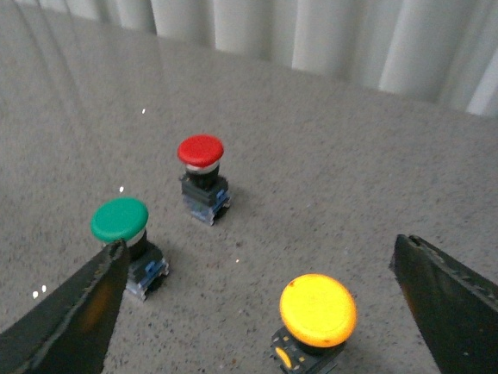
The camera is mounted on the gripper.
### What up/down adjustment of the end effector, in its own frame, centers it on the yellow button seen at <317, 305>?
8.0 cm down

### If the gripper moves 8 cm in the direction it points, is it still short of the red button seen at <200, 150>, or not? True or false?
true

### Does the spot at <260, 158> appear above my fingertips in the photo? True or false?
true

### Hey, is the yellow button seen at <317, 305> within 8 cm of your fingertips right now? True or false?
false

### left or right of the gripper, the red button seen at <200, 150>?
left

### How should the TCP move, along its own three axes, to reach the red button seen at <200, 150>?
2.7 cm left, 5.6 cm down, 17.5 cm forward

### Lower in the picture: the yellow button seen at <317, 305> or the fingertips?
the yellow button seen at <317, 305>

